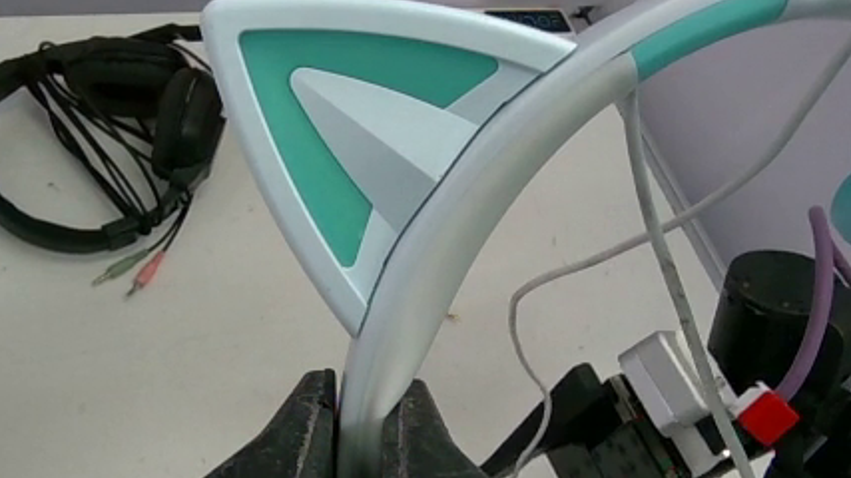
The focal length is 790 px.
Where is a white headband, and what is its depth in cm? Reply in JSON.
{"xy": [461, 230], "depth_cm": 11.7}
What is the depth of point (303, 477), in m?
0.093
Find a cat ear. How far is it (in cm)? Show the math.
Pixel: (355, 120)
Endpoints: (215, 0), (443, 174)
Size in pixels = √((443 - 215)² + (174 - 0)²) = 287 px
True size ≈ 4.2 cm
Depth = focal length · true size / size in pixels = 790 · 4.2 / 287 = 11.6 cm
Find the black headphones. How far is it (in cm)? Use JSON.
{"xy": [72, 138], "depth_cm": 60.3}
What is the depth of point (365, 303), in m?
0.121
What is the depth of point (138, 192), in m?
0.607
